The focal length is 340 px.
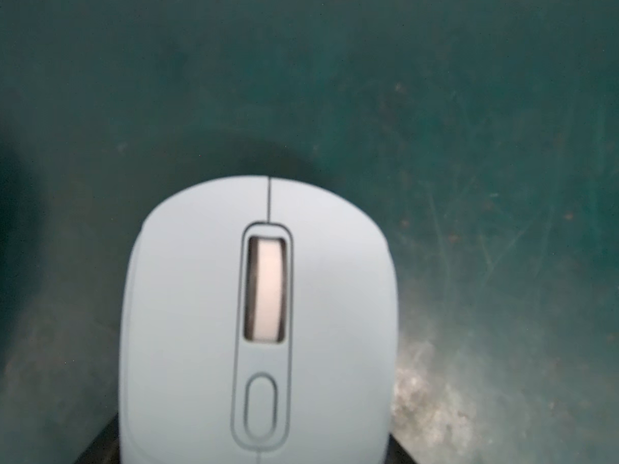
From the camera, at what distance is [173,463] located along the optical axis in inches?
2.31

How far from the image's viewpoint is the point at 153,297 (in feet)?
0.201

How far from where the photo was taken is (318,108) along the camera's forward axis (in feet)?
0.299

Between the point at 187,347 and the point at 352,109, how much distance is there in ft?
0.223

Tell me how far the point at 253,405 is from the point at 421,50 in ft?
0.292

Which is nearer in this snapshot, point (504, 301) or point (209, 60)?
point (209, 60)

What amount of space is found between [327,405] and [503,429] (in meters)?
0.071

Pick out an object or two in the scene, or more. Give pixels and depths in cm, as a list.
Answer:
- blue mouse (260,316): 6.4 cm

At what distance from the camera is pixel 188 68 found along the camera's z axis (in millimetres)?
83

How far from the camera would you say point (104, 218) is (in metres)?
0.082

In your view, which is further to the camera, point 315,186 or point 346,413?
point 315,186

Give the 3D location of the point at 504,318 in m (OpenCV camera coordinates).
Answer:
(0.052, 0.023, 0.107)

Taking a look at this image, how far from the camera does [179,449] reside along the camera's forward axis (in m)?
0.059

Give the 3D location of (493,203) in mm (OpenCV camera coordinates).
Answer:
(47, -7, 103)

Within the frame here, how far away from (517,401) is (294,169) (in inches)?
3.50

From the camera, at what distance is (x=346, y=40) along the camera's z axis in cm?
9.1

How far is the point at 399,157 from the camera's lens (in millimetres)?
97
